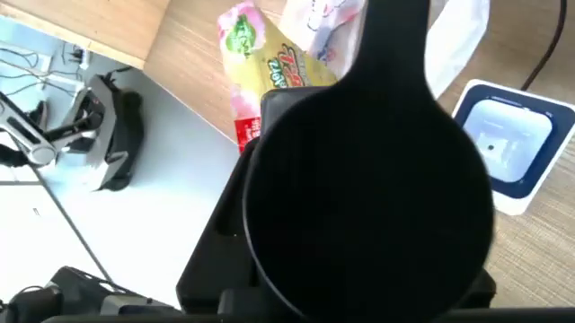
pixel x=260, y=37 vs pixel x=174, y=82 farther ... pixel x=174, y=82
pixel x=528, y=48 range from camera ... 30.6 centimetres
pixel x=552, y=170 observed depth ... 29.9 centimetres
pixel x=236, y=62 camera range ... 31.8 centimetres
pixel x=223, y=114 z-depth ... 50.5 centimetres
